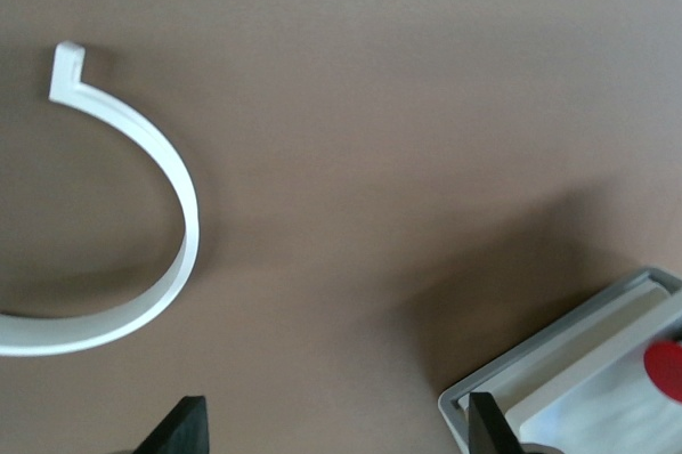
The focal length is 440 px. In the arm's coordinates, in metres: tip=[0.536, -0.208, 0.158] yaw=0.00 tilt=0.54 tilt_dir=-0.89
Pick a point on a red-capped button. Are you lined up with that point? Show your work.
Red-capped button: pixel (678, 371)
Where the gripper would land: (266, 223)
Gap right in the picture ≈ 0.232 m
Gap up in the picture ≈ -0.087 m
Picture right, in the arm's axes = (cos(yaw), sin(yaw)) = (cos(0.00), sin(0.00)) = (1.000, 0.000)
Picture up, in the arm's axes = (-sin(yaw), cos(yaw)) = (0.000, 1.000)
Move = gap right · picture right + gap up · picture up = 0.232 · (1.000, 0.000) + (-0.087) · (0.000, 1.000) = (0.232, -0.087) m
Goal = tip + move = (0.536, -0.208) + (0.232, -0.087) = (0.768, -0.295) m
Length of the move = √(0.232² + (-0.087)²) = 0.248 m
Lined up (within 0.02 m)? 0.248 ≥ 0.02, so no
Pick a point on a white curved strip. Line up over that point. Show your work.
White curved strip: pixel (24, 334)
Where the gripper would land: (266, 223)
Gap right in the picture ≈ -0.151 m
Gap up in the picture ≈ -0.039 m
Picture right, in the arm's axes = (cos(yaw), sin(yaw)) = (cos(0.00), sin(0.00)) = (1.000, 0.000)
Picture up, in the arm's axes = (-sin(yaw), cos(yaw)) = (0.000, 1.000)
Move = gap right · picture right + gap up · picture up = -0.151 · (1.000, 0.000) + (-0.039) · (0.000, 1.000) = (-0.151, -0.039) m
Goal = tip + move = (0.536, -0.208) + (-0.151, -0.039) = (0.385, -0.247) m
Length of the move = √((-0.151)² + (-0.039)²) = 0.156 m
Lined up before moving (within 0.02 m)? 0.156 ≥ 0.02, so no
